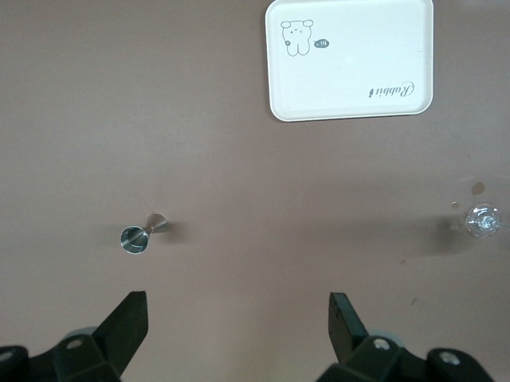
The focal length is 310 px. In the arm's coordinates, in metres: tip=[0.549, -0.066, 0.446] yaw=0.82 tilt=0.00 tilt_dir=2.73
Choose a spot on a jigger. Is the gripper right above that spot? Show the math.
Jigger: pixel (135, 236)
Spot straight below the gripper: (252, 206)
Error right in the picture ≈ -0.204 m
Error up in the picture ≈ -0.040 m
Picture right, in the arm's axes = (cos(yaw), sin(yaw)) = (cos(0.82), sin(0.82)) = (0.682, 0.731)
Picture up, in the arm's axes = (-sin(yaw), cos(yaw)) = (-0.731, 0.682)
Move = error right × picture right + error up × picture up = -0.204 × (0.682, 0.731) + (-0.040) × (-0.731, 0.682) = (-0.110, -0.176) m
Target = tip + move = (0.549, -0.066) + (-0.110, -0.176) = (0.439, -0.242) m
Distance to move = √((-0.110)² + (-0.176)²) = 0.208 m
Lined up (within 0.02 m)? 0.208 ≥ 0.02, so no
